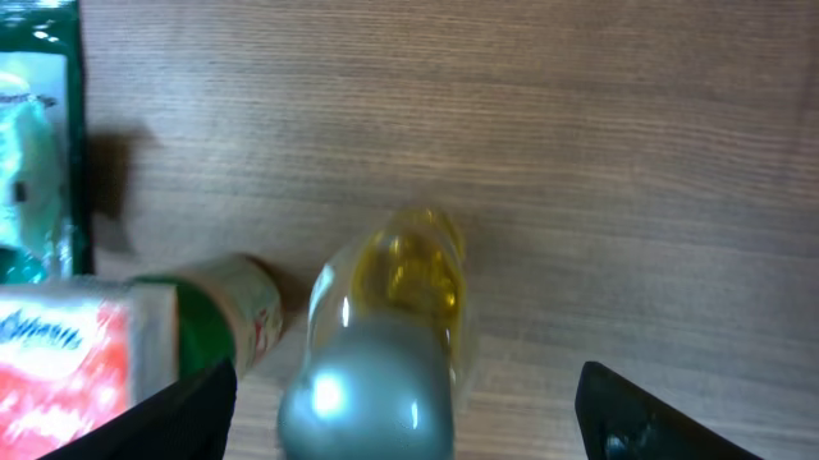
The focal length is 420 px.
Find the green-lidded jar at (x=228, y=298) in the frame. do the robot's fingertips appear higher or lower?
In the frame, the robot's fingertips appear lower than the green-lidded jar at (x=228, y=298).
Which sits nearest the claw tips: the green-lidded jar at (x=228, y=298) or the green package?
Closer one's the green-lidded jar.
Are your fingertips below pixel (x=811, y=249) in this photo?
Yes.
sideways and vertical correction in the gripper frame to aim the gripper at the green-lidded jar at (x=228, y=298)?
The gripper should go 8.1 cm left and 3.6 cm down.
